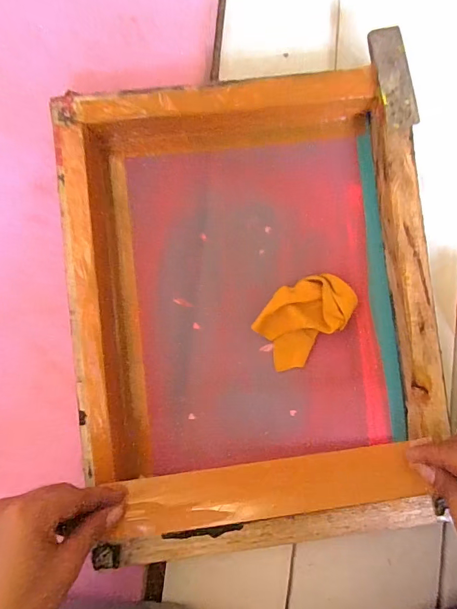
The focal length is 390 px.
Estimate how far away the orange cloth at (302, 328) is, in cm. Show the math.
Edges: (273, 364), (352, 288)
Physical span ≈ 11.4 cm
Span in the image = sqrt((352 - 273)^2 + (364 - 288)^2) = 110 px
Distance from the camera = focal length * physical span / span in the image = 390 * 11.4 / 110 = 40.4 cm
